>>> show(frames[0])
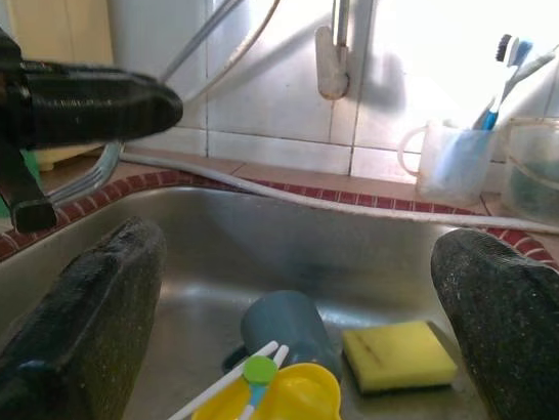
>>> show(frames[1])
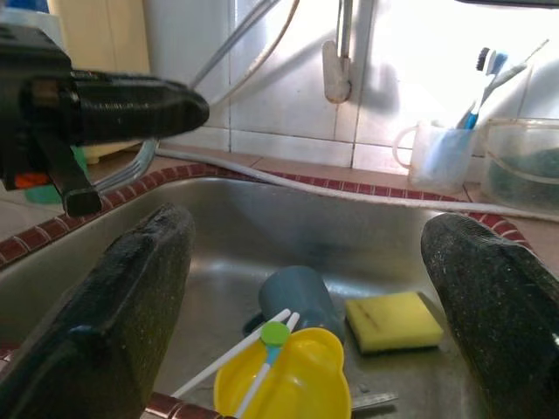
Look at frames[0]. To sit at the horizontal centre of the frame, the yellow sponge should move left.
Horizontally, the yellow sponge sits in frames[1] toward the right.
